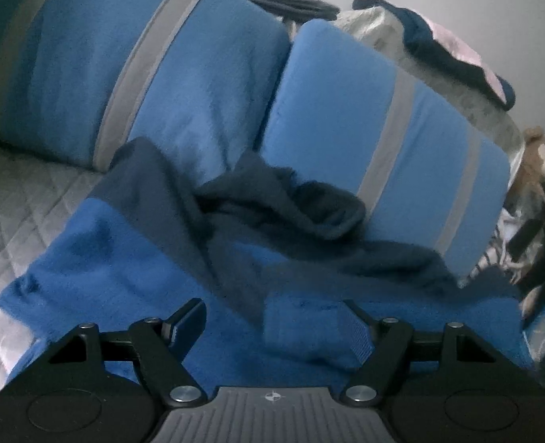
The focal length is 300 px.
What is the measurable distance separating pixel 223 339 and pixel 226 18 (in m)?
0.393

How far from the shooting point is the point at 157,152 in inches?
11.37

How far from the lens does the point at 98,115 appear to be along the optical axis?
312mm

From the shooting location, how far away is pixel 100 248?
210mm

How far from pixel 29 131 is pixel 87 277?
271 millimetres

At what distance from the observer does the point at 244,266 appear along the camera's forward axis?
0.304 meters

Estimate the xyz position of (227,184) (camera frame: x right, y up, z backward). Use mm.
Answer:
(-55, 46, -357)

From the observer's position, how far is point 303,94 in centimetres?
40.3

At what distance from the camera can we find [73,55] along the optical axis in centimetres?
26.7

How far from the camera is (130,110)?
32.4 cm

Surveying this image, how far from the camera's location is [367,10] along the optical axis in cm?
46.8

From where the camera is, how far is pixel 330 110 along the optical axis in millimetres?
411

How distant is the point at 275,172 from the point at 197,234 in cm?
16.9

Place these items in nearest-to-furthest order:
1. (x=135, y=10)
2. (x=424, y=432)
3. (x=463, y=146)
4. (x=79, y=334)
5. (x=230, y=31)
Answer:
(x=424, y=432)
(x=79, y=334)
(x=135, y=10)
(x=230, y=31)
(x=463, y=146)

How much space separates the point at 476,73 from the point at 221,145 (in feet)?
1.897

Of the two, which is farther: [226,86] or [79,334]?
[226,86]

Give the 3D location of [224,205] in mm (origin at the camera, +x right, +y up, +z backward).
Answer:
(-61, 20, -373)

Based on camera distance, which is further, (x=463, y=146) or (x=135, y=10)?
(x=463, y=146)

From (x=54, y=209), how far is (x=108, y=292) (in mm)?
170

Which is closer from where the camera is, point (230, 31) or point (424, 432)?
point (424, 432)

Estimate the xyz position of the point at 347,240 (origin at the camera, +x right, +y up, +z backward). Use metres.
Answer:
(0.109, -0.026, -0.418)

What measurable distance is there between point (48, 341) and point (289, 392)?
0.179 meters

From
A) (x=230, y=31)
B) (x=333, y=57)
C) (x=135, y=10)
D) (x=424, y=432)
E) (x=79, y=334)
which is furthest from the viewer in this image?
(x=333, y=57)
